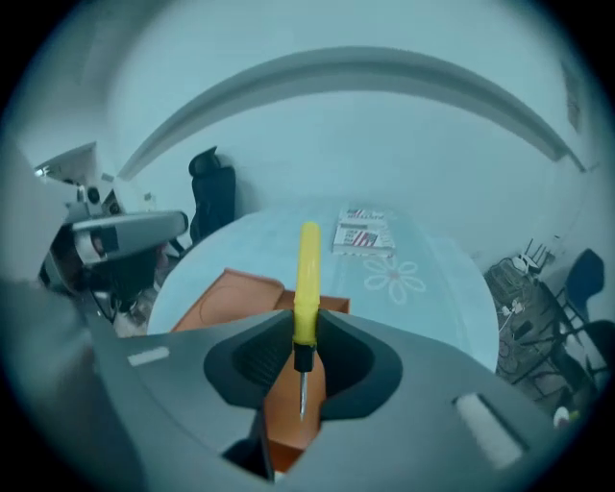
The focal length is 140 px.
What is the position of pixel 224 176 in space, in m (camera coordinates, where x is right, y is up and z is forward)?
(-0.506, 0.395, 0.764)

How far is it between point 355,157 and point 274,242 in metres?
0.61

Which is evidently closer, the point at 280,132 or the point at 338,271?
the point at 338,271

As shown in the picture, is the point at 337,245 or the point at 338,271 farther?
the point at 337,245

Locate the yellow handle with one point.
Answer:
(306,280)

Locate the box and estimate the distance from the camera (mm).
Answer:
[236, 298], 220 mm

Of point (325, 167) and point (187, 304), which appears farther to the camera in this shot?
point (325, 167)

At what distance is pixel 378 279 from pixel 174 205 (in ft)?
5.69

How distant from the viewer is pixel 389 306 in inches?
9.81

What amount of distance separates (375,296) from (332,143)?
0.74 m

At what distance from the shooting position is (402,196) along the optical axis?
0.73m

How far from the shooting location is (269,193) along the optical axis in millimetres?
900

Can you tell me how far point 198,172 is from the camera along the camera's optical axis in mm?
802

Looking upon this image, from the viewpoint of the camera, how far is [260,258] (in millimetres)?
419

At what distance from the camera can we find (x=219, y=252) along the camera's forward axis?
0.47 meters

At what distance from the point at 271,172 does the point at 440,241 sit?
0.90 meters

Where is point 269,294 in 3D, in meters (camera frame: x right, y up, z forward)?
(-0.063, -0.086, 0.224)

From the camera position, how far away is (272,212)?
724 mm

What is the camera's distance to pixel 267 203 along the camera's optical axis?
93.3 cm
